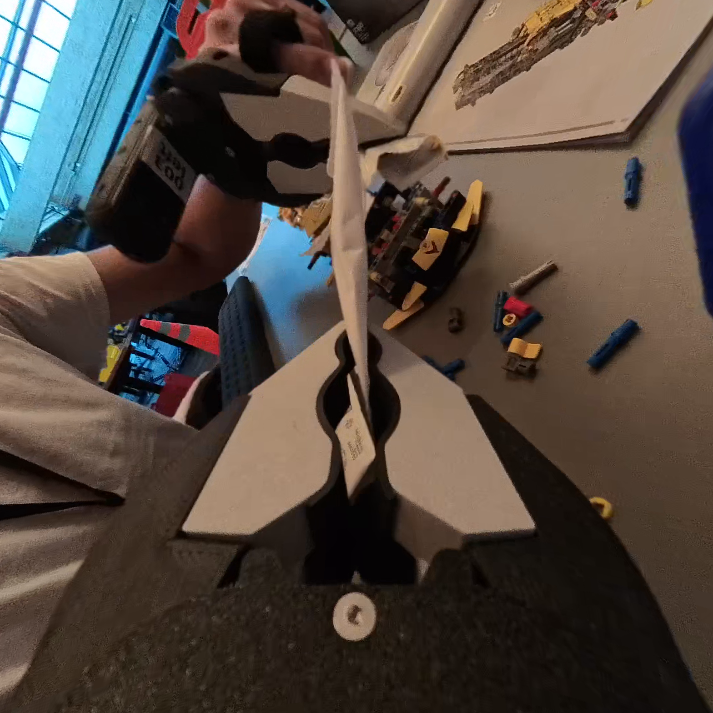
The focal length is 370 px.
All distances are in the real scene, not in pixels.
Distance between the spot at 321,501 and the spot at 610,241 please Answer: 188mm
which of the spot at 610,241 and the spot at 688,547 does the camera see from farther away Answer: The spot at 610,241
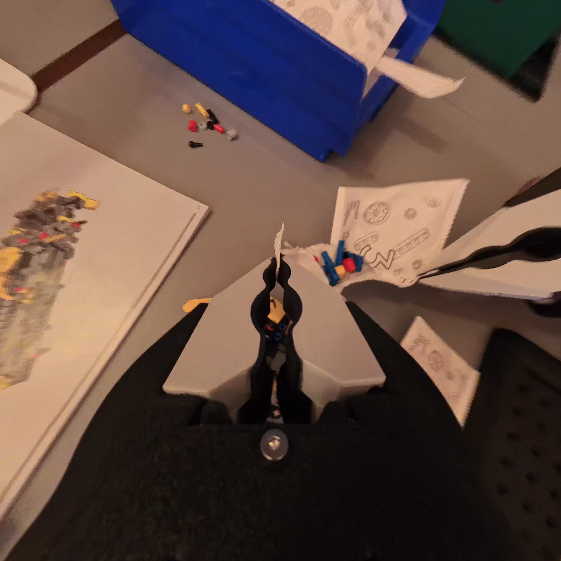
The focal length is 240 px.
Distance between the spot at 256,74 and the spot at 115,380 please Answer: 279mm
which of the spot at 256,74 and the spot at 252,138 does the camera see from farther away Answer: The spot at 252,138
